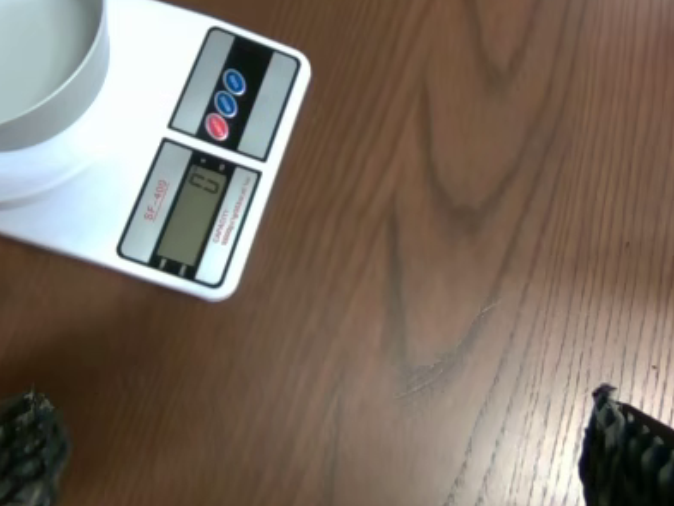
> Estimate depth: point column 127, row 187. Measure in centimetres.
28.6 cm, roughly.
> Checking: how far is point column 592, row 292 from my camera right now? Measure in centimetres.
Maybe 32.2 cm.
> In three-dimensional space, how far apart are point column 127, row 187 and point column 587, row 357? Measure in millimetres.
It's about 265 mm.
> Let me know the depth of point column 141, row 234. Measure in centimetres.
Approximately 28.3 cm.
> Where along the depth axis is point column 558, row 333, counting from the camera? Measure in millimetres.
Point column 558, row 333 sits about 314 mm away.
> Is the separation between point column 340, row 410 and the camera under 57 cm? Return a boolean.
true
